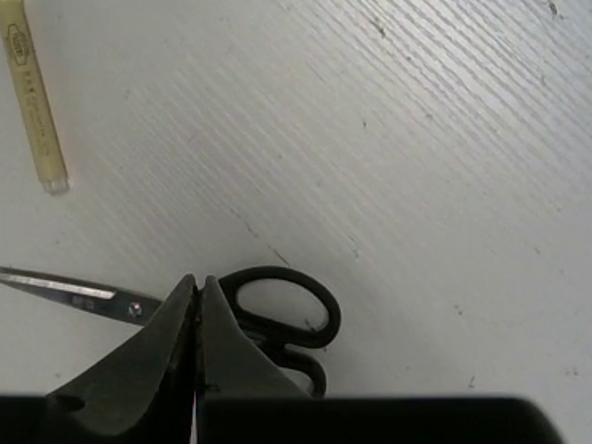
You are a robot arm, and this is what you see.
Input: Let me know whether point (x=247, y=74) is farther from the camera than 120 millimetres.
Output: Yes
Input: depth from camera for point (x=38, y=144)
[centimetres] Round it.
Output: 26 centimetres
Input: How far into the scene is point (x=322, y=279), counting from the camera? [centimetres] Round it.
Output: 26 centimetres
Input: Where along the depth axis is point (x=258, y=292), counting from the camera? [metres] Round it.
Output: 0.26 metres
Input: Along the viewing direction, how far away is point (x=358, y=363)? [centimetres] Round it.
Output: 26 centimetres
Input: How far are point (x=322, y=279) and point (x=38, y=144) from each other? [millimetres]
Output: 134 millimetres
